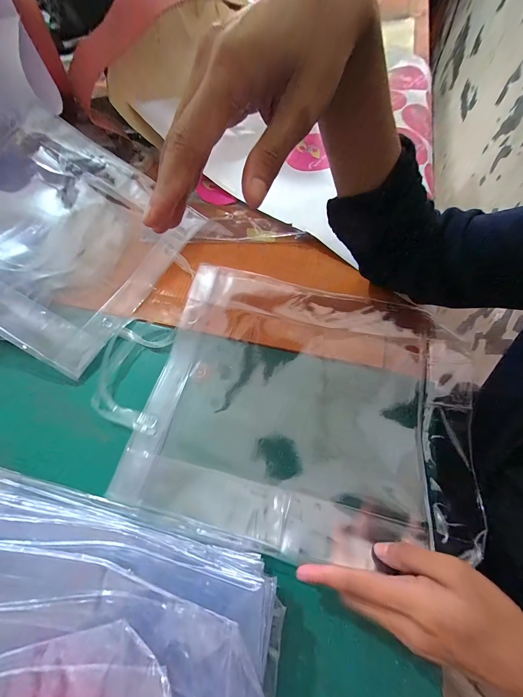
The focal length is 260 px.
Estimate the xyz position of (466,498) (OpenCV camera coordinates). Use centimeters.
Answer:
(17.7, 13.0, 22.1)

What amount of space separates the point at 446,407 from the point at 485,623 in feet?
0.517

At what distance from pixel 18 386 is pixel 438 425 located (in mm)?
474

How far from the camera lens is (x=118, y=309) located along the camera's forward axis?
1.119ft

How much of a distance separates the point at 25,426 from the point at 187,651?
27.5 cm

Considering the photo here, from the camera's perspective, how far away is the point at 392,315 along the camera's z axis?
1.000 feet

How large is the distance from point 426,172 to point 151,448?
0.570 m

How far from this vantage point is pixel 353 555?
20.5 centimetres

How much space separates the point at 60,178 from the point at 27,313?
19.8 cm

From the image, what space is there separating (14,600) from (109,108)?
24.45 inches

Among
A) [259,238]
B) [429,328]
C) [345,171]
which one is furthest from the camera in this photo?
[259,238]

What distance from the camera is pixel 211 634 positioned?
0.168m

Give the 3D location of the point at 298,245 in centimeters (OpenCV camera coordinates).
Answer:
(5.1, -14.4, 35.6)

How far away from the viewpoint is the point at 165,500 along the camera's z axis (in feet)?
0.776

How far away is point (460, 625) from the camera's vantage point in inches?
5.96

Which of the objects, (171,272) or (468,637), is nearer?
(468,637)

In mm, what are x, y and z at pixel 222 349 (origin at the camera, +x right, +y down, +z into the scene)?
(-46, 1, 306)

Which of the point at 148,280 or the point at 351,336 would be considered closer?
the point at 351,336

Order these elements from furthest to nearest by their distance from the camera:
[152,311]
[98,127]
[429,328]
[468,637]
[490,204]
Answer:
1. [490,204]
2. [98,127]
3. [152,311]
4. [429,328]
5. [468,637]

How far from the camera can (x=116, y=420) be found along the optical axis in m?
0.274

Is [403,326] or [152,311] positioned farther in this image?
[152,311]

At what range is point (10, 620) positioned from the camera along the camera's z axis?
0.200 meters

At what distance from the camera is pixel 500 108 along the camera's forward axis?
34.63 inches
